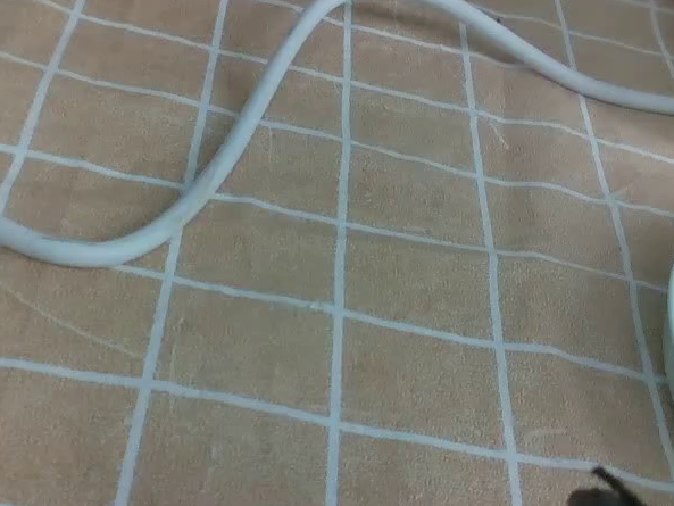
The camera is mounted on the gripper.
Give the depth of the point at column 39, row 155 relative to the camera. -> approx. 292 mm
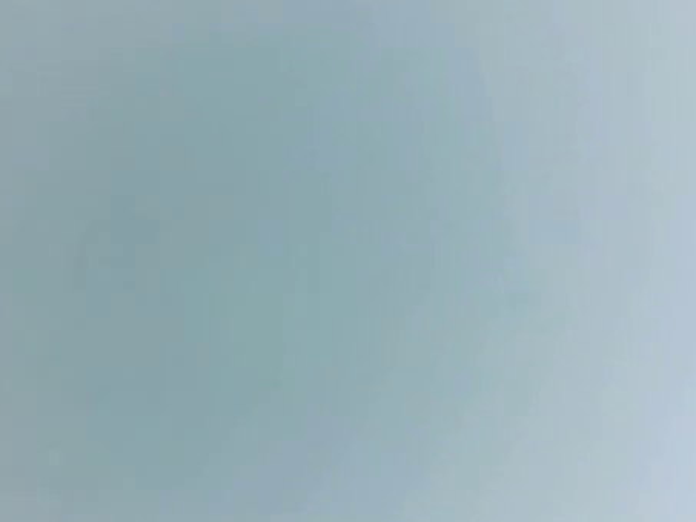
Give the depth of the point at column 89, row 277 relative to the camera. -> approx. 528 mm
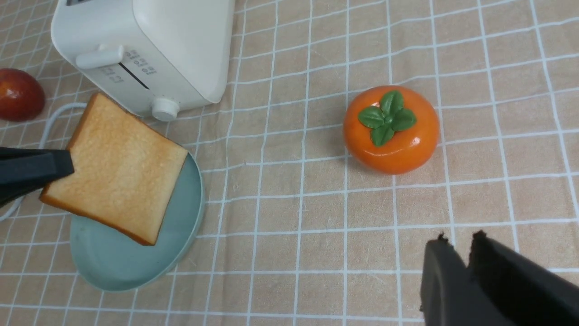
Give the depth of the point at column 467, row 99 relative to the camera. -> approx. 404 mm
